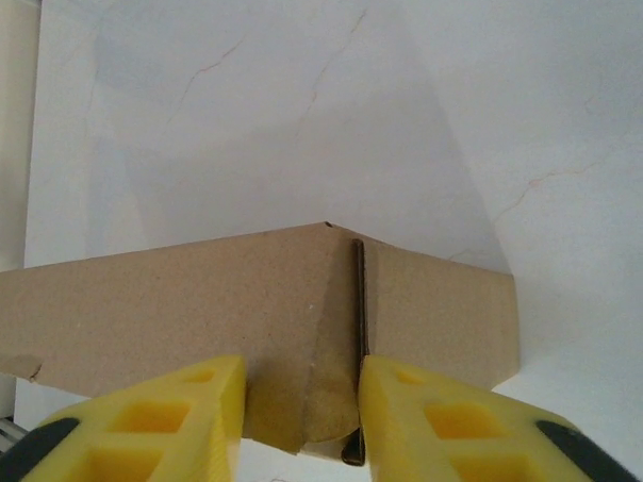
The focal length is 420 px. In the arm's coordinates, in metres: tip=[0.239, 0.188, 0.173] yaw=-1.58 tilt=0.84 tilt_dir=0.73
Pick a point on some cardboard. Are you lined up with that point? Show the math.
Cardboard: pixel (95, 327)
Going straight down, the gripper lands at: (316, 372)
Gap right in the picture ~ -0.109 m
Gap up in the picture ~ 0.002 m
Picture right, in the arm's axes = (cos(yaw), sin(yaw)) = (cos(-1.58), sin(-1.58)) = (-0.009, -1.000)
Picture up, in the arm's axes = (-sin(yaw), cos(yaw)) = (1.000, -0.009)
Move = gap right * picture right + gap up * picture up = -0.109 * (-0.009, -1.000) + 0.002 * (1.000, -0.009) = (0.003, 0.109) m
Target = tip + move = (0.239, 0.188) + (0.003, 0.109) = (0.242, 0.297) m
Length of the move = sqrt(0.003**2 + 0.109**2) = 0.109 m
Lined up (within 0.02 m)? 0.109 >= 0.02, so no
